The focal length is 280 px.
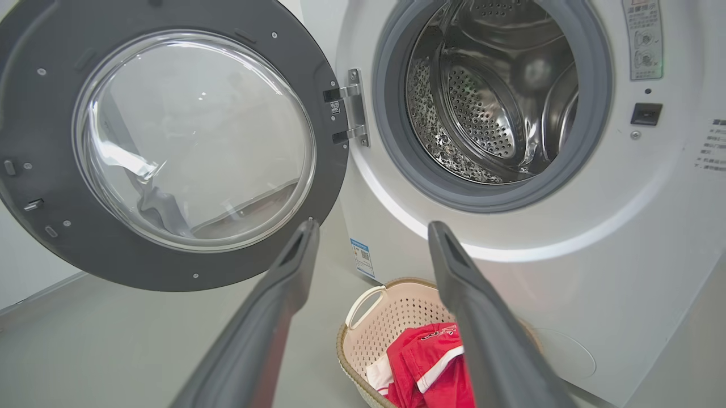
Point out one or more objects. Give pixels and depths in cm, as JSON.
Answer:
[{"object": "drum", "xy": [493, 96], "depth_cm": 66.8}]

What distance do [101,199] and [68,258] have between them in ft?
0.274

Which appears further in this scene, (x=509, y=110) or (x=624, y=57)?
(x=509, y=110)

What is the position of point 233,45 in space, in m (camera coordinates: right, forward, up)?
(-0.152, 0.341, 0.193)

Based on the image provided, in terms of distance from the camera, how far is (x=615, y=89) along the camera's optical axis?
0.852ft

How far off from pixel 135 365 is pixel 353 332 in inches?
21.76

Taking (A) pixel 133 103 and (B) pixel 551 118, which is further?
(B) pixel 551 118

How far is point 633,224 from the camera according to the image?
285 millimetres

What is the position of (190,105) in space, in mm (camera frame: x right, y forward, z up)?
(-197, 329, 114)

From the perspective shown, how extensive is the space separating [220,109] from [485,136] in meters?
0.626

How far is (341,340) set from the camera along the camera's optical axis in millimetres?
437

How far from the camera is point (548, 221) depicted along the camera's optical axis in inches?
14.47

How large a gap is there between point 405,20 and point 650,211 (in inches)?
14.02

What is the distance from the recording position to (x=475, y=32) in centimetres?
62.4

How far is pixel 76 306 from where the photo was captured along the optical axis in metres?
0.853

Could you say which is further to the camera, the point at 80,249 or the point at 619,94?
the point at 80,249

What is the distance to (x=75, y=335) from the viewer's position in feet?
2.419

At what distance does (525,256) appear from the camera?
0.400 m
